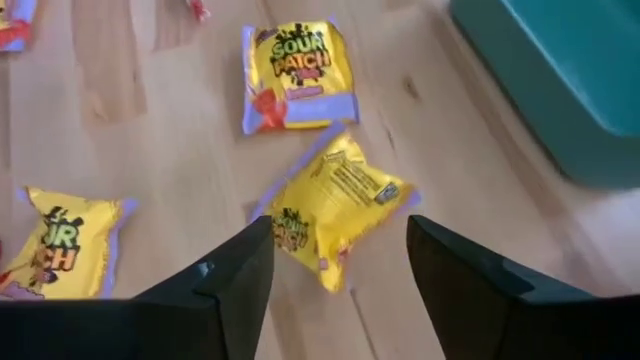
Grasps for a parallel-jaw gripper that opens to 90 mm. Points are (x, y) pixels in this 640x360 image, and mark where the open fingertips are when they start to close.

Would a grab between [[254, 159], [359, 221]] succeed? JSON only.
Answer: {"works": false, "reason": "finger_hits_object"}

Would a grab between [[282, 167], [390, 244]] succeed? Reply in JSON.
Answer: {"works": true}

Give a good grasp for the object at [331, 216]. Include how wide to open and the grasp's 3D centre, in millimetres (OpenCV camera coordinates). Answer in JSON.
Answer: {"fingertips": [[280, 165], [384, 252]], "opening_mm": 76, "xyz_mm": [7, 16, 181]}

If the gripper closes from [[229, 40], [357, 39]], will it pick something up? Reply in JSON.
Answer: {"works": true}

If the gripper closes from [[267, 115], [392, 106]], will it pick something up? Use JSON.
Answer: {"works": false, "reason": "finger_hits_object"}

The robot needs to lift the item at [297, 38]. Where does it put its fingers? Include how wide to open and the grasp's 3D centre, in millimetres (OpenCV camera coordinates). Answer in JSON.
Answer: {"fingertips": [[230, 80], [365, 71]], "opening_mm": 90, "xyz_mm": [-13, -68, 216]}

